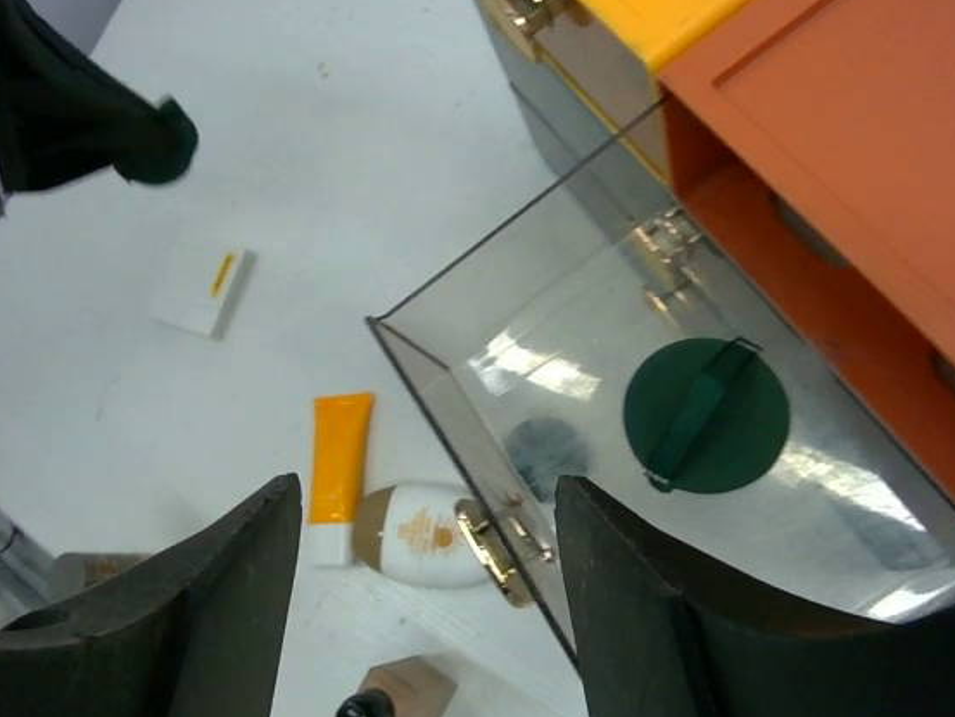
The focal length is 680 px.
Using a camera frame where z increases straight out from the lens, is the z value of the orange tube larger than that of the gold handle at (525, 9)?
Yes.
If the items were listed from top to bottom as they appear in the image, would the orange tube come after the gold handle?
Yes.
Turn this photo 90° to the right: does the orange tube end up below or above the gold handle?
Above.
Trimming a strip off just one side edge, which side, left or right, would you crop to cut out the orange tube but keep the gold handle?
Left.
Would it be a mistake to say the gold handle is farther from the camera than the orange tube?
Yes.
